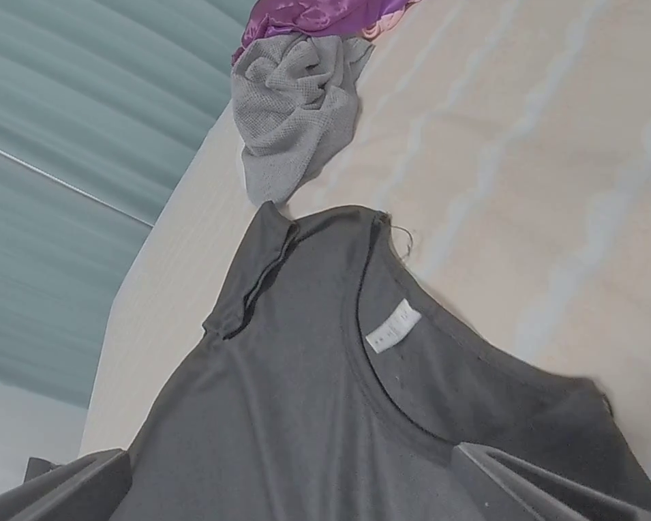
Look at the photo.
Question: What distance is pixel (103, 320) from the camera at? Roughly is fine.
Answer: 1794 millimetres

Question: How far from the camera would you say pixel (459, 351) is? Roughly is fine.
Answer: 164 millimetres

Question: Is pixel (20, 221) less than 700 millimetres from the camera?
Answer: No

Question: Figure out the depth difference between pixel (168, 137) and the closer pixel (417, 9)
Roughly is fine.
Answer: 1067 millimetres

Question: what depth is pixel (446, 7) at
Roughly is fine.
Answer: 310 millimetres

